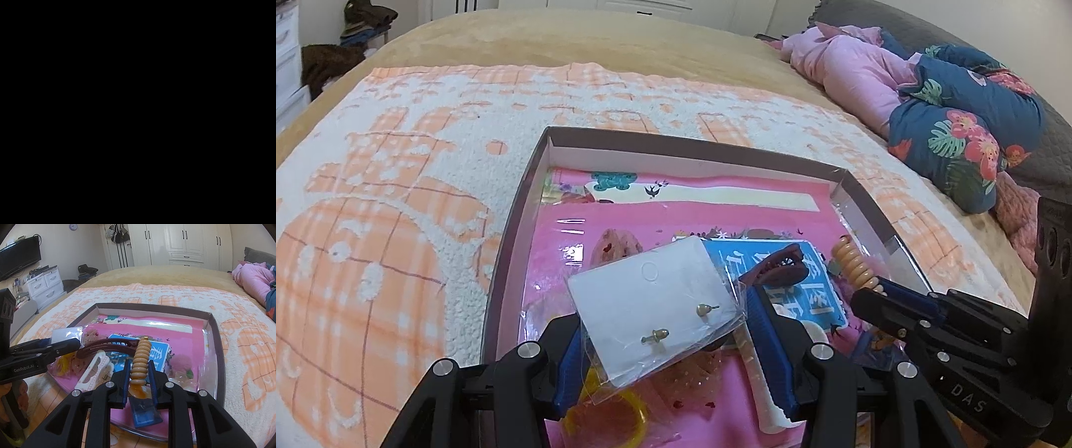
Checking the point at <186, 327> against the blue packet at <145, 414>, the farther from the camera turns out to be the point at <186, 327>.
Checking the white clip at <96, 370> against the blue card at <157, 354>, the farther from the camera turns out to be the blue card.
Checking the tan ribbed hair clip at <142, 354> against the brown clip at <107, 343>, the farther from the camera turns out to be the brown clip.
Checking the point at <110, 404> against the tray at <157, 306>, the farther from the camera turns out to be the tray at <157, 306>.
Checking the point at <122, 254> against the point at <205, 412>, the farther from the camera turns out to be the point at <122, 254>.
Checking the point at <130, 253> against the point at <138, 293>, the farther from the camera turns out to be the point at <130, 253>.
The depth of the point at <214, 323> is one hundred seventy-four millimetres.
